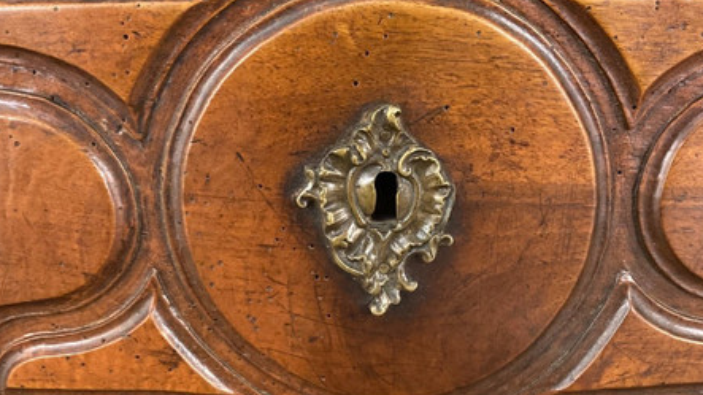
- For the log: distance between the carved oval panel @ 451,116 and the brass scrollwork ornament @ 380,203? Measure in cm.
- approx. 4.7 cm
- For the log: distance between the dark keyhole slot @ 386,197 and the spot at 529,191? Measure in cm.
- approx. 5.8 cm
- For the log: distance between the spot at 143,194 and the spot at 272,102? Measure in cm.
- approx. 6.5 cm
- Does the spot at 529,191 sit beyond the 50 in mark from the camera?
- no
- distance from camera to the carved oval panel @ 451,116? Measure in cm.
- approx. 57.3 cm
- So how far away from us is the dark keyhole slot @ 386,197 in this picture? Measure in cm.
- approx. 58.7 cm
